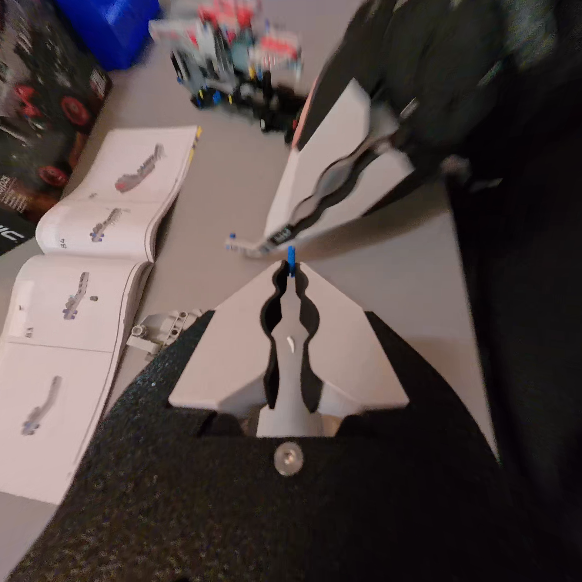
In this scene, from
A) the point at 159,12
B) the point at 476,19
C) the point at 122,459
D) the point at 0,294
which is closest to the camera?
the point at 122,459

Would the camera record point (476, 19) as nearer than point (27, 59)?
Yes

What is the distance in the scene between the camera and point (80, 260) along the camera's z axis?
242mm

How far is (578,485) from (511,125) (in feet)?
0.851

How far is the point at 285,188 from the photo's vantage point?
0.150m

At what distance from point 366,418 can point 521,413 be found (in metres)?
0.181

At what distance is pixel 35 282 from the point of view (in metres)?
0.234

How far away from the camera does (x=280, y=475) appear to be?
48mm

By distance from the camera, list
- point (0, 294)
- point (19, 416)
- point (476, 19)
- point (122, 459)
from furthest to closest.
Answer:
point (0, 294) > point (19, 416) > point (476, 19) > point (122, 459)

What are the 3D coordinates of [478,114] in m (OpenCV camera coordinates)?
(0.103, -0.097, 0.134)

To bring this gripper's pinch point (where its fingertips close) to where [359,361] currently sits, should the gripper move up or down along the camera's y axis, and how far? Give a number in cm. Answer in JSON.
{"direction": "down", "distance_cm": 3.6}

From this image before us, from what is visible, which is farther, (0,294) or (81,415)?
(0,294)

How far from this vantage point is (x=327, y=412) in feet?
0.235

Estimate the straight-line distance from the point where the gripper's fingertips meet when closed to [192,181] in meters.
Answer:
0.204

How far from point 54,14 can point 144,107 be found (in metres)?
0.112

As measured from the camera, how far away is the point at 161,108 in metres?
0.334

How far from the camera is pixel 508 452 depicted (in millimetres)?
168

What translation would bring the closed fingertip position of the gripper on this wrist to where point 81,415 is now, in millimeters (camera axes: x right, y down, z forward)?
(-168, 115, 44)

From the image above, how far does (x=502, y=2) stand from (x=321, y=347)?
0.556 ft

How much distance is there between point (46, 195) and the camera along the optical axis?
0.908 feet

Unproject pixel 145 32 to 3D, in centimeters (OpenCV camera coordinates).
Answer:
(-23.6, -41.8, 39.5)

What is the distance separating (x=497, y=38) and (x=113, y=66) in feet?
1.649

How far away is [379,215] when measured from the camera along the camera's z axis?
238 mm

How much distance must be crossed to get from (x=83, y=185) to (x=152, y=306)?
193 millimetres

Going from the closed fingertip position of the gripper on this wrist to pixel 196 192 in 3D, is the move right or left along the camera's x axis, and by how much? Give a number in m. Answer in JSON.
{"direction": "left", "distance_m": 0.106}

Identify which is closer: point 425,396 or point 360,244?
point 425,396

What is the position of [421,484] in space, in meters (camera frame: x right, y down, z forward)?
(0.025, 0.037, 0.046)
